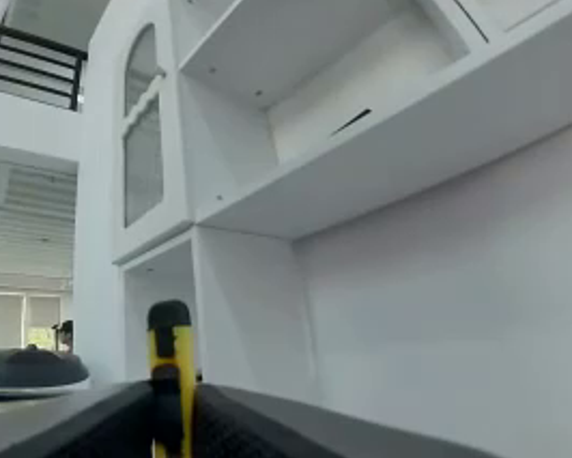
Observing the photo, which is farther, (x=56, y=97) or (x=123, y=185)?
(x=56, y=97)

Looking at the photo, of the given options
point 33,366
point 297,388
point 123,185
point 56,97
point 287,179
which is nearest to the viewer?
point 287,179

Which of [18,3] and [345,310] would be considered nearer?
[345,310]

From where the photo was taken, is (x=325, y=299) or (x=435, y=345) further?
(x=325, y=299)

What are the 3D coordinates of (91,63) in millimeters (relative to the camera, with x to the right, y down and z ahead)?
(-1375, -1256, 1928)

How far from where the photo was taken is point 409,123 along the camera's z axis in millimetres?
292

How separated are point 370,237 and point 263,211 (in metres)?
0.19

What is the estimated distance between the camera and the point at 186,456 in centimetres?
9.7

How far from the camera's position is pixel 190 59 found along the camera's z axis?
50.9 centimetres

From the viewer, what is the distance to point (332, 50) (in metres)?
0.57

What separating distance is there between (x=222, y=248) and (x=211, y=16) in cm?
55.6

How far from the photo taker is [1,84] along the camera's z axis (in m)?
1.64

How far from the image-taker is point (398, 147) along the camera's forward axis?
0.33m

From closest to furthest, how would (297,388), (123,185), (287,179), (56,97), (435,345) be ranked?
(287,179) → (435,345) → (297,388) → (123,185) → (56,97)

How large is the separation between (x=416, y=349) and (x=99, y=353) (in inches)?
46.57

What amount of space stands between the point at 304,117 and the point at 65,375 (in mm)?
1062

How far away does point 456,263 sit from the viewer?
44.0 cm

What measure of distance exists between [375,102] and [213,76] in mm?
290

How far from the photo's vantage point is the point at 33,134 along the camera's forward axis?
1.52 meters

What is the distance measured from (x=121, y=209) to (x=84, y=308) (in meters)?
1.04

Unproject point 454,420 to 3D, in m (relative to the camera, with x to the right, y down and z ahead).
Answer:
(0.237, 0.249, 0.407)

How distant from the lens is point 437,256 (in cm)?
45.8

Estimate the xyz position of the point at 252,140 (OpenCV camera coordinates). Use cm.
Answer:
(-5.8, -16.6, 60.3)
